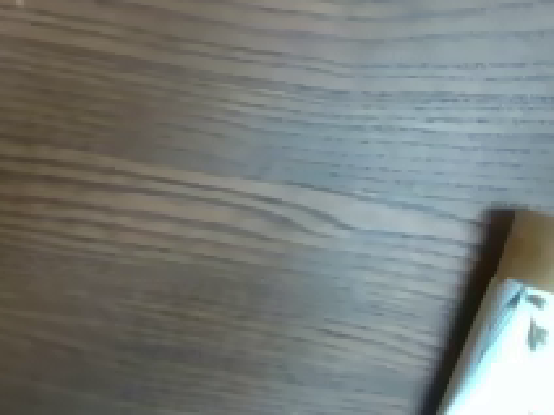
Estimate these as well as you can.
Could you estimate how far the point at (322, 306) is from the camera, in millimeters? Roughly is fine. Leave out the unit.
343
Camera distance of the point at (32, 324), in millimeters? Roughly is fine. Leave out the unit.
338
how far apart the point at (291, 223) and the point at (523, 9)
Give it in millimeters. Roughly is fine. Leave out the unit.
127
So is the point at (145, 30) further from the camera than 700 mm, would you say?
No.
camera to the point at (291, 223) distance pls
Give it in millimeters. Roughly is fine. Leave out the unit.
341
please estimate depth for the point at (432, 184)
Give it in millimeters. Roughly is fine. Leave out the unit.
344
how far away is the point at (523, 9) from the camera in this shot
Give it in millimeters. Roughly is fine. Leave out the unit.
343
